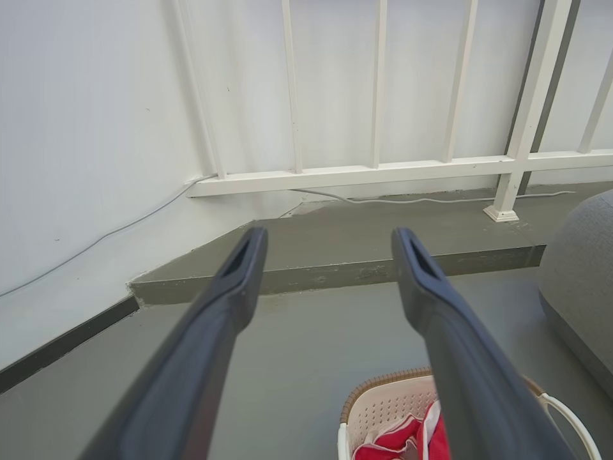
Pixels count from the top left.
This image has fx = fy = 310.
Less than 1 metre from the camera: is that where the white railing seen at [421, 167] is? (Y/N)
Y
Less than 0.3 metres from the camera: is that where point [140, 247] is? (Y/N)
N
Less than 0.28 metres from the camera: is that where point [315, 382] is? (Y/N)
N
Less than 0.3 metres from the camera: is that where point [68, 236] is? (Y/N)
N
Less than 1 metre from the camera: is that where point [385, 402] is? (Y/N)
Y
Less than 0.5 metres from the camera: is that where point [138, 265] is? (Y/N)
N
